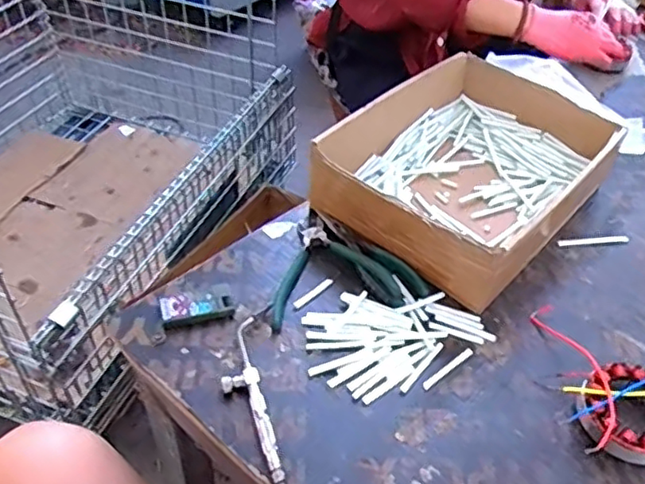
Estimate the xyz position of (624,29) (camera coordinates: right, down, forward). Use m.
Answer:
(0.495, -0.348, 1.020)

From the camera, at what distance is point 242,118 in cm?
120.9

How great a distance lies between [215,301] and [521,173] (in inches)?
16.27

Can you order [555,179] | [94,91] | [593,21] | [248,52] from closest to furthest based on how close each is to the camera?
[555,179]
[593,21]
[248,52]
[94,91]

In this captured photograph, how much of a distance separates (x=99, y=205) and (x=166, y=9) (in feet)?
1.458

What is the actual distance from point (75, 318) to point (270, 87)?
2.056 feet

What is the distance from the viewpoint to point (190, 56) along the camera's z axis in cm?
145.1

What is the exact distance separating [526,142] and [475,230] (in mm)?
169

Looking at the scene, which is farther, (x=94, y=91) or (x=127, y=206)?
(x=94, y=91)

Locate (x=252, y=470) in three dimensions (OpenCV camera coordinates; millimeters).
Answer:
(-55, 181, 510)

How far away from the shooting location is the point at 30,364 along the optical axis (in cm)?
93.1

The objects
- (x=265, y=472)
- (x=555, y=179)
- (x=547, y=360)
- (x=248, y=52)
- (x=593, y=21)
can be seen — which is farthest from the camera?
(x=248, y=52)

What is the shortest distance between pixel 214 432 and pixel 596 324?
389 mm

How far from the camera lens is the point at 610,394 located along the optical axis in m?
0.531

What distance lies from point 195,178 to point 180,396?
612mm

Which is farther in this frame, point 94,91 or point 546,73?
point 94,91

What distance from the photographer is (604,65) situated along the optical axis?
3.207 ft

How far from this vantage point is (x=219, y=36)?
1379mm

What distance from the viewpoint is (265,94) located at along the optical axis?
1287 mm

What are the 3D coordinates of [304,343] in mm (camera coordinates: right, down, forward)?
(-17, 95, 598)

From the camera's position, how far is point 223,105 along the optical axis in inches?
59.30

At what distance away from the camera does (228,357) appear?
583 mm

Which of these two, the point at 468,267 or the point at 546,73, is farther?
the point at 546,73
